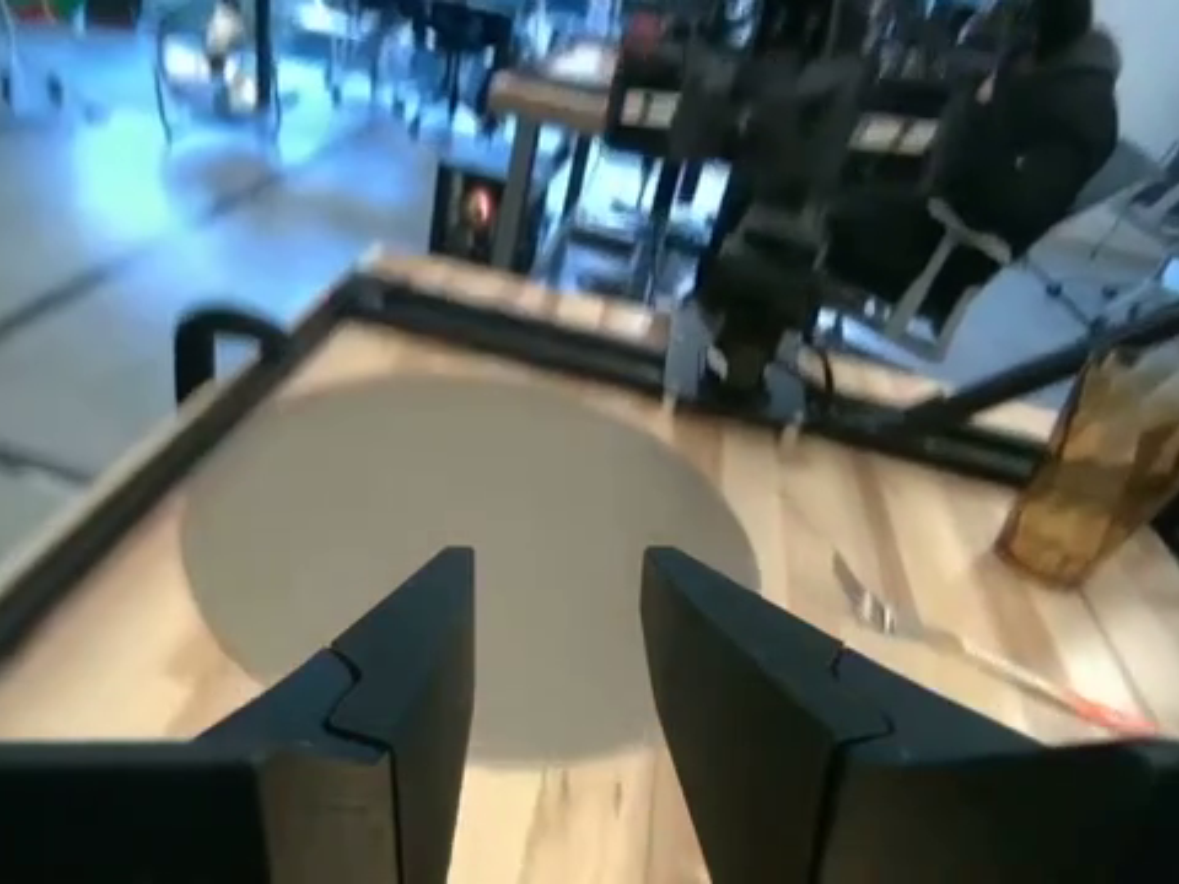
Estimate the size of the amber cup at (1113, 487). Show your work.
Real span ≈ 14.8 cm
Opposite edges: (1064, 585), (1160, 397)
Apparent span = √((1160 − 1064)² + (585 − 397)²) = 211 px
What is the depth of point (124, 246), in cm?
283.1
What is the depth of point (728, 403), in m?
0.686
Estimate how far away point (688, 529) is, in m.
0.561
